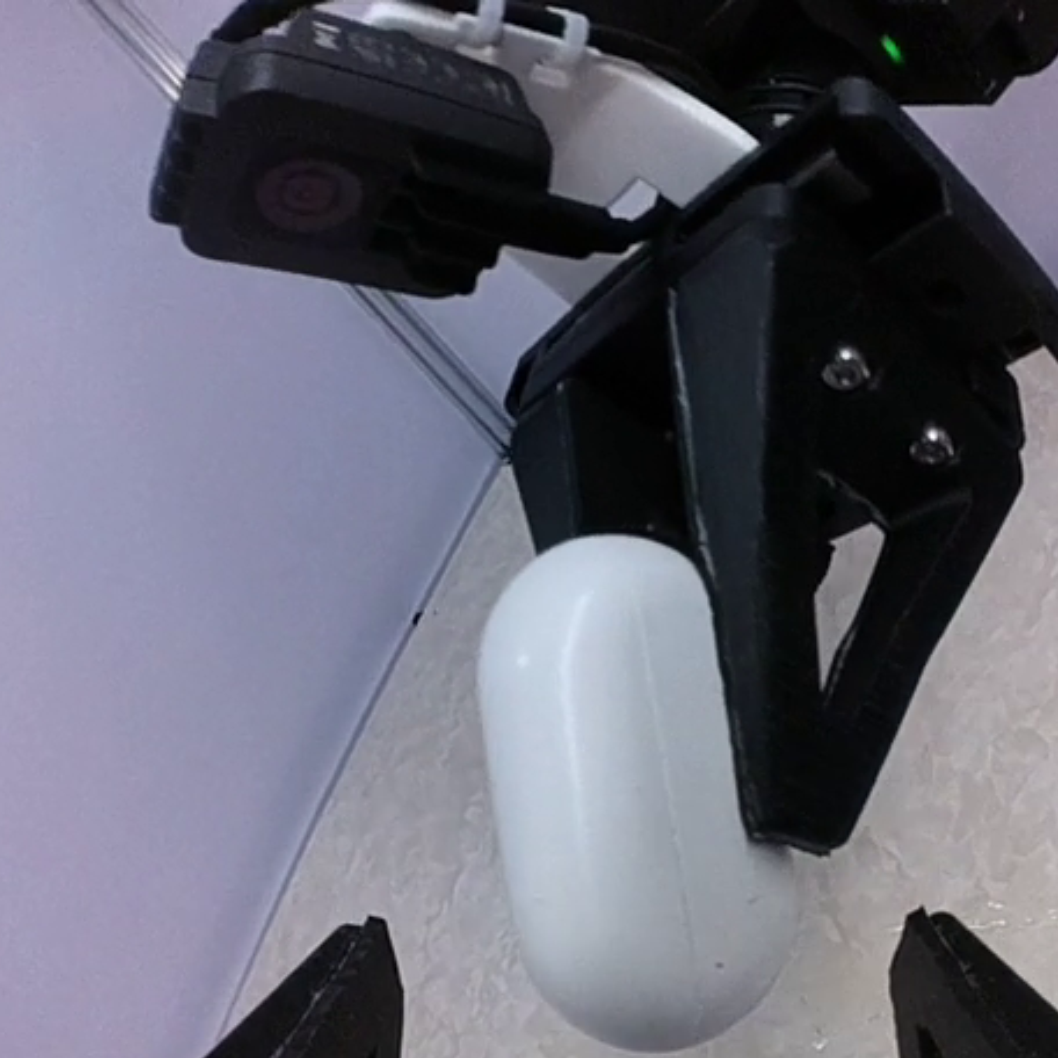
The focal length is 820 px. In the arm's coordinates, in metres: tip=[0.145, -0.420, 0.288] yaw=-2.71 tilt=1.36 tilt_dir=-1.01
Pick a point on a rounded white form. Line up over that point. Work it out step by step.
Rounded white form: pixel (655, 917)
Going straight down, the gripper lands at: (643, 963)
Gap right in the picture ≈ 0.009 m
Gap up in the picture ≈ 0.000 m
Picture right, in the arm's axes = (cos(yaw), sin(yaw)) = (cos(-2.71), sin(-2.71)) = (-0.908, -0.418)
Picture up, in the arm's axes = (-sin(yaw), cos(yaw)) = (0.418, -0.908)
Move = gap right × picture right + gap up × picture up = 0.009 × (-0.908, -0.418) + 0.000 × (0.418, -0.908) = (-0.008, -0.004) m
Target = tip + move = (0.145, -0.420) + (-0.008, -0.004) = (0.137, -0.424) m
Length of the move = √((-0.008)² + (-0.004)²) = 0.009 m
Already lined up (within 0.02 m)? 0.009 < 0.02, so yes
